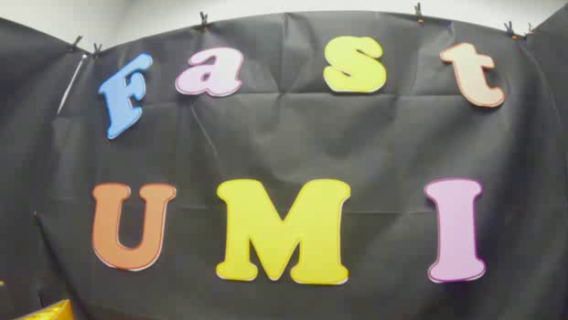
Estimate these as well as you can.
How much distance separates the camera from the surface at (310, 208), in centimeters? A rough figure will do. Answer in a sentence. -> From where the picture was taken, the surface at (310, 208) is about 73 cm away.
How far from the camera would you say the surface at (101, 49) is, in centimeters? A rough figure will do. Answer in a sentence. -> The camera sees the surface at (101, 49) at a depth of 111 cm.
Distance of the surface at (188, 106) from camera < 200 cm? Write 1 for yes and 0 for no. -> 1
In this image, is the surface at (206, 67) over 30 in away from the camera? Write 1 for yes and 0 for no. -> 1
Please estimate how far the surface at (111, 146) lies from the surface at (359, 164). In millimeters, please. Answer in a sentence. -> Between the surface at (111, 146) and the surface at (359, 164), the distance is 787 mm.
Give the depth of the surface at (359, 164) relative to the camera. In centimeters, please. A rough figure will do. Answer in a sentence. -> The surface at (359, 164) appears at a camera distance of 75 cm.
